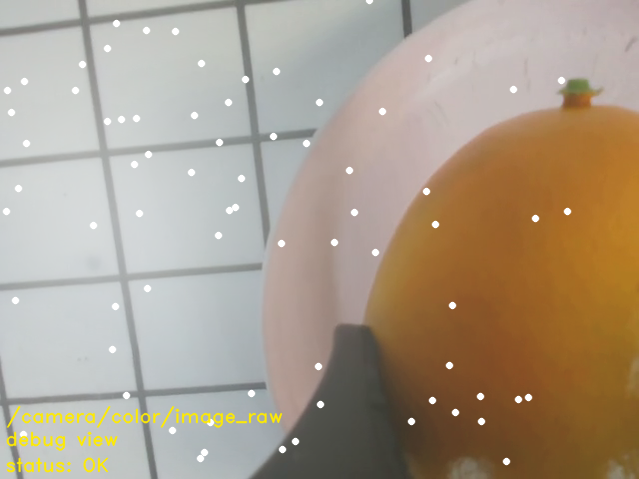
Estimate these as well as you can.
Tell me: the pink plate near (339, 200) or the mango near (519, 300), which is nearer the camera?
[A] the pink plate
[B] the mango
[B]
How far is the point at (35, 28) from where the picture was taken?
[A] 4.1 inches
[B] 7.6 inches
[B]
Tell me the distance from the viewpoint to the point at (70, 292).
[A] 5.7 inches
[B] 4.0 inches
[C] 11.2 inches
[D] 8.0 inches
[D]
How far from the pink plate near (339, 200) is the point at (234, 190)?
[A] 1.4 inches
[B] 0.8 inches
[A]
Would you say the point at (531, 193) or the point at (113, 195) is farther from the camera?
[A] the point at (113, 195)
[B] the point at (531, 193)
[A]
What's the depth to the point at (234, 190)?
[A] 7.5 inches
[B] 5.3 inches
[A]
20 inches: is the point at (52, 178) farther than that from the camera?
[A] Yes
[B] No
[B]
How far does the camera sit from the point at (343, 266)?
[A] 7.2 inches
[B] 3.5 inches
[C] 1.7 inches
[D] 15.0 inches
[A]
